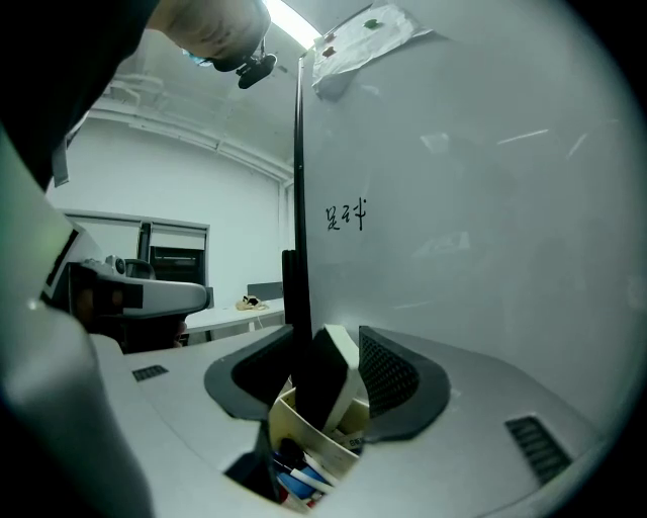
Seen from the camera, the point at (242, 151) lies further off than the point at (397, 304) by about 1.7 m.
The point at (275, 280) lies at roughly 2.3 m from the camera.
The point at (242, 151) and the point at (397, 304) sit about 2.6 m from each other.
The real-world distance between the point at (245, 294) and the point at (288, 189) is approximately 1.9 m.
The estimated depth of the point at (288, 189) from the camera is 2.6 m.
